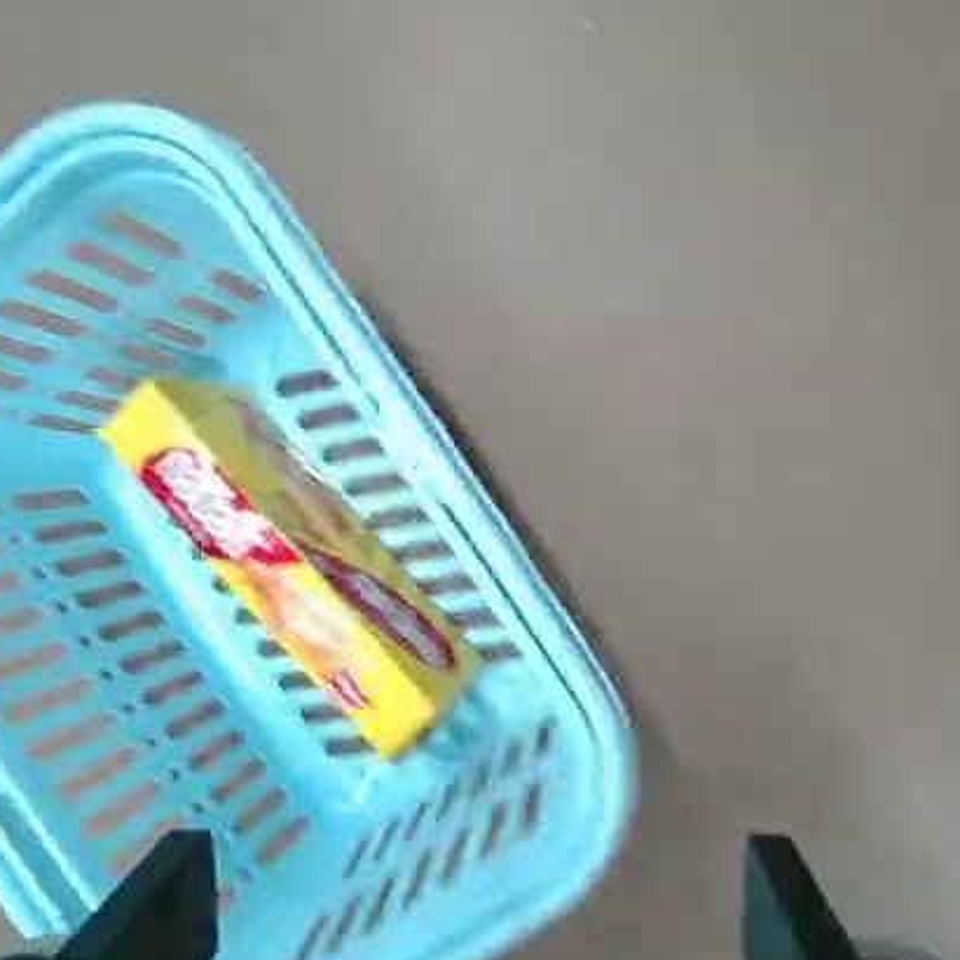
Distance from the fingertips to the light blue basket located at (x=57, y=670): 32 cm.
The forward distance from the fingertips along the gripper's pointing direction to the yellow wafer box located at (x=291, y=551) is 25 cm.
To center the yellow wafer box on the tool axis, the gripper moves 10 cm to the left and 2 cm up.
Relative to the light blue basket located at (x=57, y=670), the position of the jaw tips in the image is lower.
